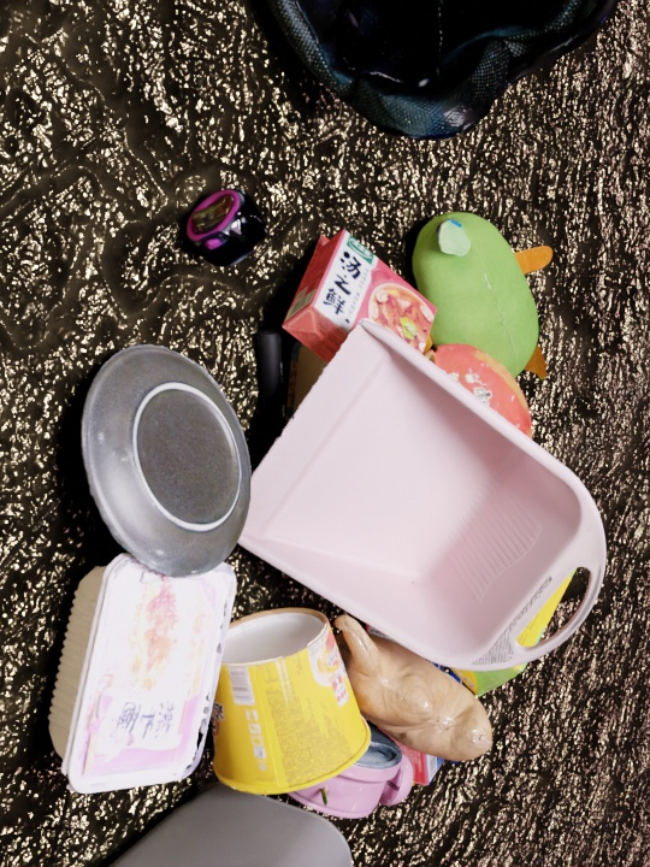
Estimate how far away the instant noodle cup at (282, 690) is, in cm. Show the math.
Endpoints: (291, 607), (291, 793)
Real size: about 15.6 cm
Apparent size = 793 - 607 = 186 px
Focal length: about 1100 px
Depth = focal length * real size / apparent size = 1100 * 15.6 / 186 = 92.3 cm
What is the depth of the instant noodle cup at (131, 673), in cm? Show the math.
Endpoints: (128, 555), (78, 793)
Real size: about 18.4 cm
Apparent size = sqrt((128 - 78)^2 + (793 - 555)^2) = 243 px
Depth = focal length * real size / apparent size = 1100 * 18.4 / 243 = 83.3 cm
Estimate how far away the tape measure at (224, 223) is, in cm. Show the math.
Endpoints: (194, 250), (255, 203)
Real size: about 5.9 cm
Apparent size = sqrt((255 - 194)^2 + (250 - 203)^2) = 77 px
Depth = focal length * real size / apparent size = 1100 * 5.9 / 77 = 84.3 cm
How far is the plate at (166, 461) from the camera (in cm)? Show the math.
Endpoints: (167, 348), (167, 576)
Real size: about 17.0 cm
Apparent size = 576 - 348 = 228 px
Depth = focal length * real size / apparent size = 1100 * 17.0 / 228 = 82.0 cm
